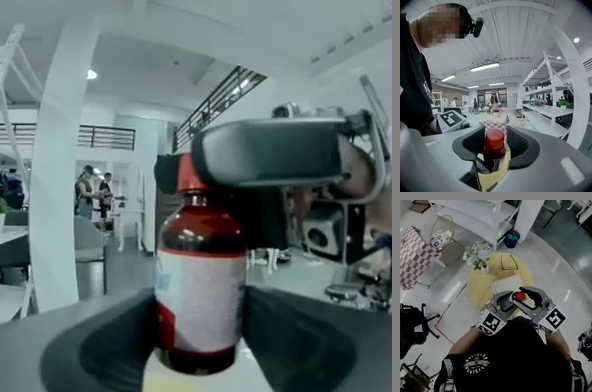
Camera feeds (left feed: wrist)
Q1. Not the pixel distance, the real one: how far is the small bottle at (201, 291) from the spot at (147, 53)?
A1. 6.70 m.

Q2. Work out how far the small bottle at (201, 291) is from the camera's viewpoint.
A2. 0.08 m.

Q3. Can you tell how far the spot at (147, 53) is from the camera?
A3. 4.98 m.

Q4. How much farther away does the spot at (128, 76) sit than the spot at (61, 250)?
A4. 4.82 m.

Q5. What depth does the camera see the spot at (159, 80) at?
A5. 6.17 m.

